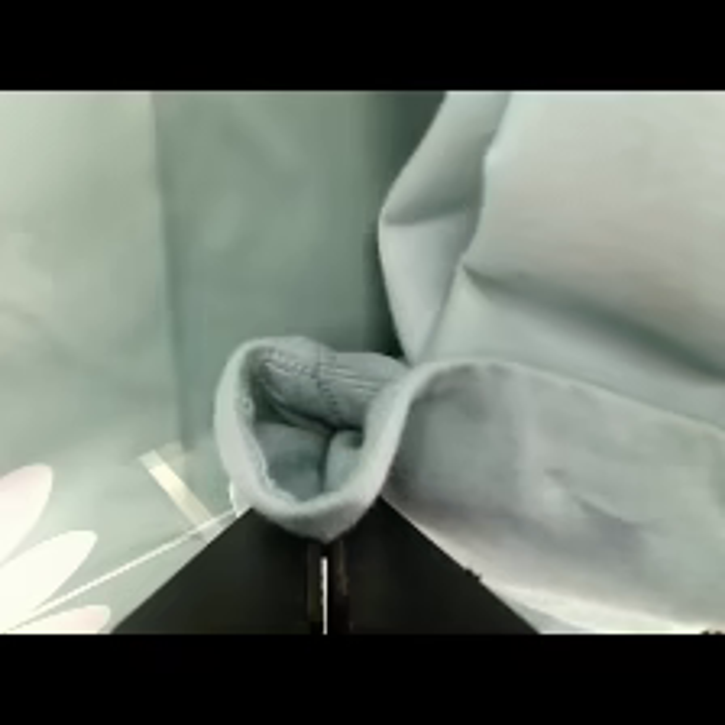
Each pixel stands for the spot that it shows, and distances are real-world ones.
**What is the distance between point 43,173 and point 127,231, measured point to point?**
It comes to 1.9cm.

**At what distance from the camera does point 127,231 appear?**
Around 14.1cm.

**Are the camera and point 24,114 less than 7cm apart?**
nope

